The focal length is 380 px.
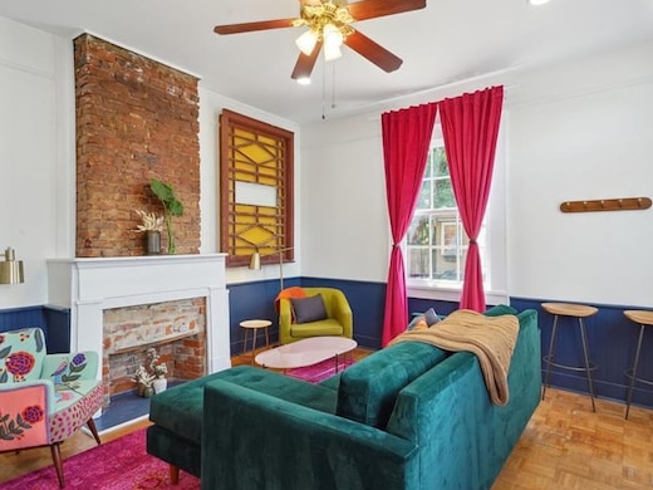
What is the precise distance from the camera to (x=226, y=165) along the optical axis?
14.2 feet

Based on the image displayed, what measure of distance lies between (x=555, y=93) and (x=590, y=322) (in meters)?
2.10

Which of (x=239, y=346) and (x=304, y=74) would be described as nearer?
(x=304, y=74)

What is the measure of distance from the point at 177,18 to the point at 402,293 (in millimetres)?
3317

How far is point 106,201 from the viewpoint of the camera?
10.4 feet

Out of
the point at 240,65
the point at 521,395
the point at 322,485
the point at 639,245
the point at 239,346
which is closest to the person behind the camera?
the point at 322,485

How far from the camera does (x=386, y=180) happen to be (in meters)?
4.44

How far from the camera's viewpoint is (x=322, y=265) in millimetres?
5204

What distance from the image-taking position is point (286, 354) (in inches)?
125

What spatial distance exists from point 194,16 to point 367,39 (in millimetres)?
1417

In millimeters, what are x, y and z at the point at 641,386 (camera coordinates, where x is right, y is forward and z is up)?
(2588, 3035, -1161)

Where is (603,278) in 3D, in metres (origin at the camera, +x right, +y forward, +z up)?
(2.40, 3.20, -0.29)

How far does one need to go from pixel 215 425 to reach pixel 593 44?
392cm

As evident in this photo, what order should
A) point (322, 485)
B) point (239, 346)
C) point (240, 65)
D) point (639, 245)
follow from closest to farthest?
1. point (322, 485)
2. point (639, 245)
3. point (240, 65)
4. point (239, 346)

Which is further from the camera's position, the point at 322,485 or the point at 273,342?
the point at 273,342

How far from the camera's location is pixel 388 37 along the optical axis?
3.02 m

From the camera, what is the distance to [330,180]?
507 centimetres

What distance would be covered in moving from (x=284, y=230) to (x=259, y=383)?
3.16 meters

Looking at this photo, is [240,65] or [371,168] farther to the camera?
[371,168]

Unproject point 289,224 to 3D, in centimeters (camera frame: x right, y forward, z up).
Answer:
(-50, 523, 29)

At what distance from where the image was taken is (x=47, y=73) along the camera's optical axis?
122 inches

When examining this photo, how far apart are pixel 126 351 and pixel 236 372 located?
61.8 inches

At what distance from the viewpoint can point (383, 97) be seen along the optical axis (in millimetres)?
4309
